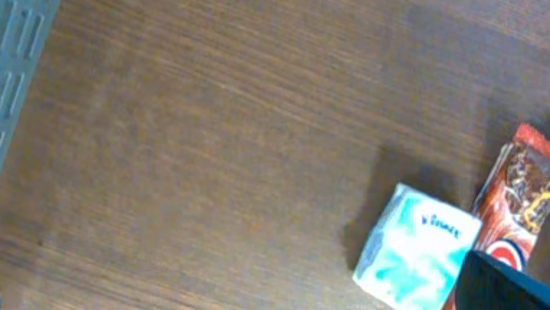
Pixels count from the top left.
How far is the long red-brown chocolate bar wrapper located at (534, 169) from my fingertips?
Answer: about 28.1cm
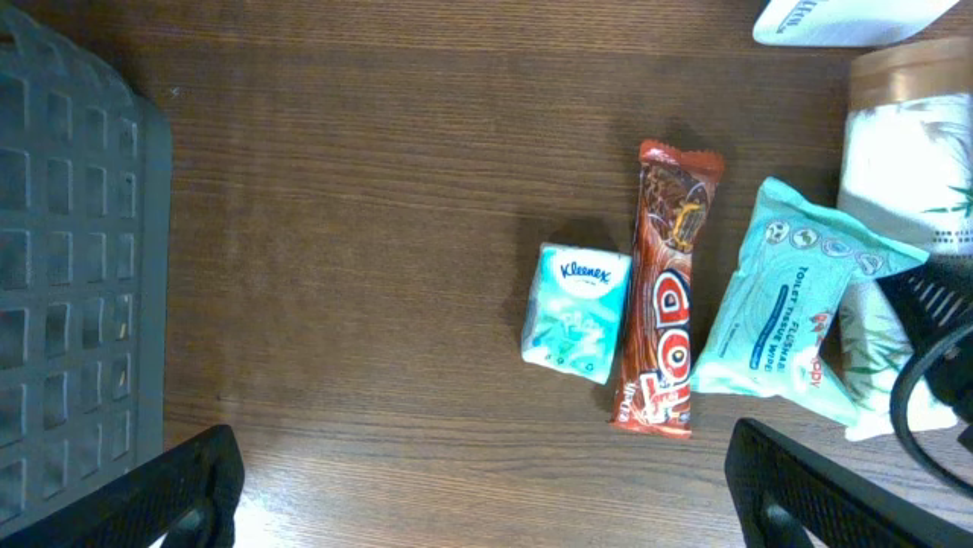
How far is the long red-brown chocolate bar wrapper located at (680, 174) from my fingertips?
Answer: about 23.8cm
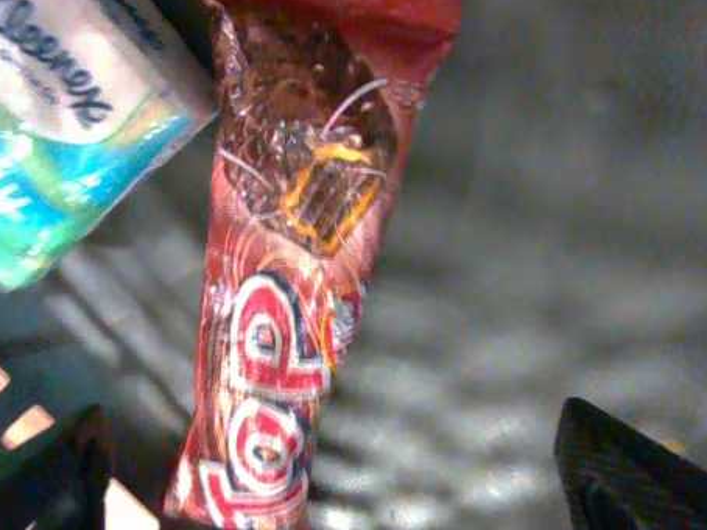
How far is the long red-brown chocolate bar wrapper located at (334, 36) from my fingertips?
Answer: about 7.4cm
